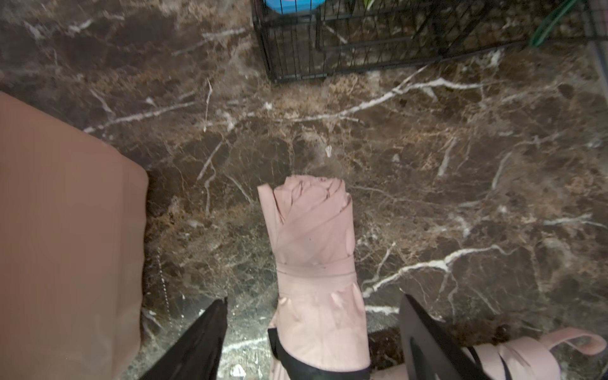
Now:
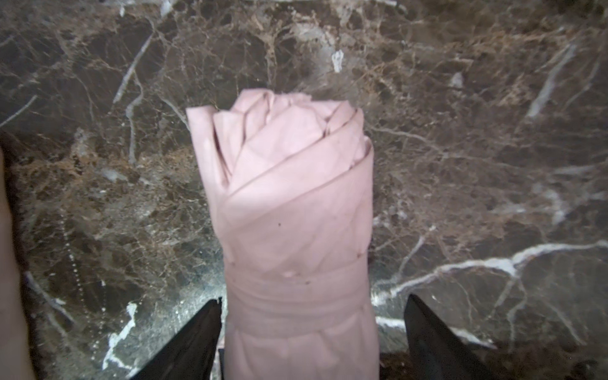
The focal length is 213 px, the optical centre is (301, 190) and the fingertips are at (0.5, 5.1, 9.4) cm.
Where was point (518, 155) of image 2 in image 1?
[437, 197]
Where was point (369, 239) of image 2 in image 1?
[354, 249]
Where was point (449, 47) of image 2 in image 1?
[389, 141]
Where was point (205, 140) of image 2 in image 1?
[270, 202]
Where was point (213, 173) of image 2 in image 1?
[275, 218]
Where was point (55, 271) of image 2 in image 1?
[150, 291]
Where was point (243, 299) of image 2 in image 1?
[291, 279]
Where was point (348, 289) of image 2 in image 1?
[345, 271]
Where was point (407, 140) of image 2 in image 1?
[372, 192]
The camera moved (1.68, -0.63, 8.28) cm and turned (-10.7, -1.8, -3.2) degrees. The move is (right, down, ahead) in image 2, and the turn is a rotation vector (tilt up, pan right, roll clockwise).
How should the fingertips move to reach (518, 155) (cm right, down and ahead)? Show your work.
Match in image 1: (437, 197)
Lens distortion: small
With the camera's turn undone = (437, 197) rotated by (10.7, 1.8, 3.2) degrees = (448, 165)
Shift in x = 448 − 518 = -70 px
Pixels from centre = 448 − 301 = 147 px
Depth = (focal length × move right − pixels from centre × move ahead) / shift = (213 × 1.68 − 147 × 8.28) / (-70) = (357.84 − 1217.16) / (-70) = -859.32 / (-70) = 12.3 cm
Right of the camera = (x − centre x) × depth / focal length = (518 − 301) × 12.3 / 213 = 12.5 cm
Down from the camera = (y − centre y) × depth / focal length = (155 − 190) × 12.3 / 213 = -2.0 cm
Offset = (right, down, depth) − fingertips = (12.5, -2.0, 12.3) − (0.5, 5.1, 9.4) = (12.0, -7.1, 2.9) cm
Between the fingers? no
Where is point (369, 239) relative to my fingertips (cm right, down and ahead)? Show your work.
Match in image 1: (354, 249)
Lens distortion: small, but non-square pixels can throw off triangulation
Estimated depth ≈ 8.8 cm
Right of the camera = (x − centre x) × depth / focal length = (369 − 301) × 8.8 / 213 = 2.8 cm
Down from the camera = (y − centre y) × depth / focal length = (239 − 190) × 8.8 / 213 = 2.0 cm
Offset = (right, down, depth) − fingertips = (2.8, 2.0, 8.8) − (0.5, 5.1, 9.4) = (2.3, -3.1, -0.6) cm
Between the fingers? no
